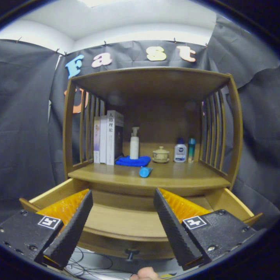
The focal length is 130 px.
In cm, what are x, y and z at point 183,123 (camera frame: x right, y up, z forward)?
(23.3, 9.8, 63.7)

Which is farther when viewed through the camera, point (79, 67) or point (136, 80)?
point (79, 67)

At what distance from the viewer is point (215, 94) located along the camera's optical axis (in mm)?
419

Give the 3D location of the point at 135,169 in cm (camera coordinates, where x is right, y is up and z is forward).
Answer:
(-1.4, -13.4, 48.0)

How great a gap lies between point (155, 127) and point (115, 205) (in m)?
0.472

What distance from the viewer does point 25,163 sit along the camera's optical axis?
66.7 cm

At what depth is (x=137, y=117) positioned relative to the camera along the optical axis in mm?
669

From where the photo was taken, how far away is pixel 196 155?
633 millimetres

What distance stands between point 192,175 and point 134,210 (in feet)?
0.784

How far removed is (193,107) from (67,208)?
0.704 meters

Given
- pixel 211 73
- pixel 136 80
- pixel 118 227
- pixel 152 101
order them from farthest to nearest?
pixel 152 101 → pixel 136 80 → pixel 211 73 → pixel 118 227

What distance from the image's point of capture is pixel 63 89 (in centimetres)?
98.3

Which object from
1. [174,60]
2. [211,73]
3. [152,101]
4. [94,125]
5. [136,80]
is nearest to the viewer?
[211,73]

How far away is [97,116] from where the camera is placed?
0.559 m

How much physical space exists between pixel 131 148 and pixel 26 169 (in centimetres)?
89.5

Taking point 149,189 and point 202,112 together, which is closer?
point 149,189

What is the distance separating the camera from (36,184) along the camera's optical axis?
72.8cm

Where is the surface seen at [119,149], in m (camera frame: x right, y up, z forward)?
(-0.102, -0.053, 0.622)

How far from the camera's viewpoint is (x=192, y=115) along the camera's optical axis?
0.626m

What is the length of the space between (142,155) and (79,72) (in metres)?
1.128

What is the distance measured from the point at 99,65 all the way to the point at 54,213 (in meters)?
1.355

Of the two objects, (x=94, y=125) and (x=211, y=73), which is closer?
(x=211, y=73)

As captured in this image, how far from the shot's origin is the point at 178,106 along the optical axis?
2.083ft
